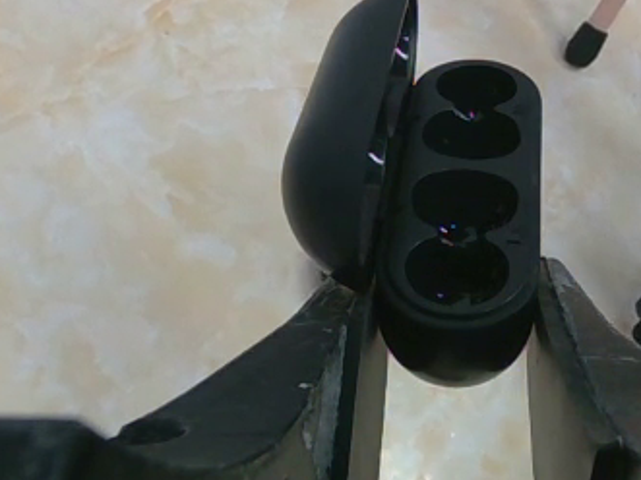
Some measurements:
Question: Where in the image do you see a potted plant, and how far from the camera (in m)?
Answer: I can't answer that: there isn't a potted plant in the photo.

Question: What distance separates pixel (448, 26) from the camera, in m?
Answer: 0.483 metres

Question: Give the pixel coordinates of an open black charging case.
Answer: (456, 215)

